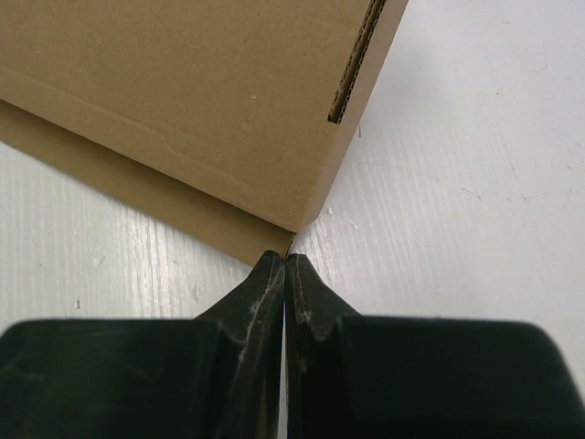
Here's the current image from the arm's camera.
**Question:** Find which of point (537, 144) and point (301, 113) lies farther from the camera.
**Answer:** point (537, 144)

**Question:** which is deeper point (550, 190) or point (41, 112)
**Answer:** point (550, 190)

**Question:** Depth to point (520, 144), please. I need it in centimetres. Digits only.
**Answer:** 20.6

**Question:** Camera-to-point (40, 176) range in centimetres? Digits only.
**Answer:** 18.8

**Question:** distance camera point (196, 367)
I need it in centimetres. Digits only.
**Answer:** 3.2

